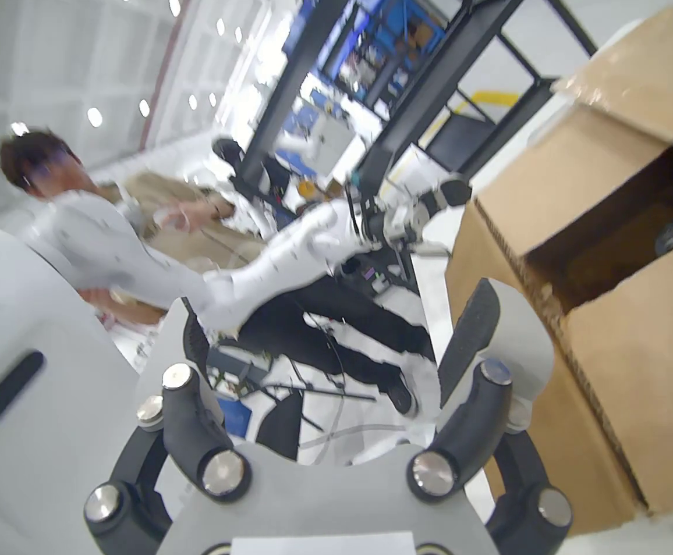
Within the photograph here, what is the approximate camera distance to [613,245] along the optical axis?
0.928 feet

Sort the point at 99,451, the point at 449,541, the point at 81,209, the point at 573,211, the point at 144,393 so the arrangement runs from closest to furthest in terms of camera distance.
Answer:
the point at 449,541 < the point at 144,393 < the point at 573,211 < the point at 99,451 < the point at 81,209

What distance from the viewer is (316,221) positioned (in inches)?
20.35

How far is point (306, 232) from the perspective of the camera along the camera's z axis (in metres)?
0.525

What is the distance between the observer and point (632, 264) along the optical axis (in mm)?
266

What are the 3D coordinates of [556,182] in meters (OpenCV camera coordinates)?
(0.187, -0.080, 0.224)

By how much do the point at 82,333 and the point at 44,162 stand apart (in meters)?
0.813

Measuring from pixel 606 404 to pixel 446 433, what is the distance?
15.1cm

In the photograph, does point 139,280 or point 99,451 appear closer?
point 99,451

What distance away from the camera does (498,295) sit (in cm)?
8.6

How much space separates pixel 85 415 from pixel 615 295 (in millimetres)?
453

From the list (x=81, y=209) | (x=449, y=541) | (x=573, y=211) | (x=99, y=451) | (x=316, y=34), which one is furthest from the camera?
(x=316, y=34)

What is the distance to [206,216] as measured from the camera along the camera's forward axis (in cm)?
87.7

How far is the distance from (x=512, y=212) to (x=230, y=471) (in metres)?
0.288

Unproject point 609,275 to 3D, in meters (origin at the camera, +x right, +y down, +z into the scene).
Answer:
(0.293, -0.001, 0.281)

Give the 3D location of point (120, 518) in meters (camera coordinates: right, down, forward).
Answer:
(-0.047, 0.052, 0.060)

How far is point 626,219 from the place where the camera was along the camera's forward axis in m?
0.271

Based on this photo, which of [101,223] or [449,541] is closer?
[449,541]

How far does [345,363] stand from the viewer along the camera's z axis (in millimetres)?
1043

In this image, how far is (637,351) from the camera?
14.3 cm

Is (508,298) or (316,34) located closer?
(508,298)

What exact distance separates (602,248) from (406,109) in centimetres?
69.2

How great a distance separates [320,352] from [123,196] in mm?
786
